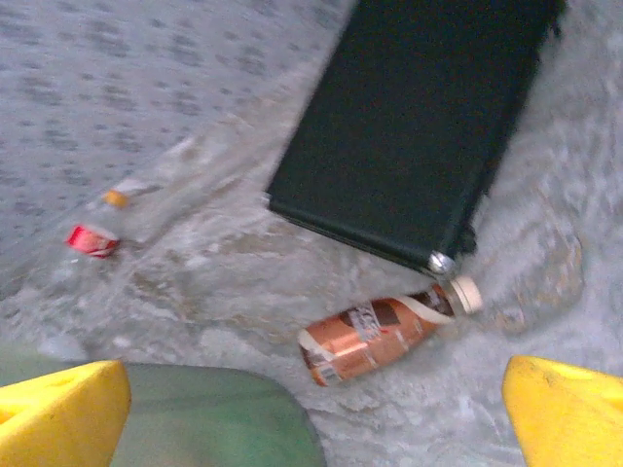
Poking the cream cap @ <468, 294> so it drifts toward the brown bottle @ <360, 340>: left or right side, as the camera sees it? right
When the wrist drifts left in the image from above the brown bottle @ <360, 340>, is it going toward or away from the cream cap @ <468, 294>? away from
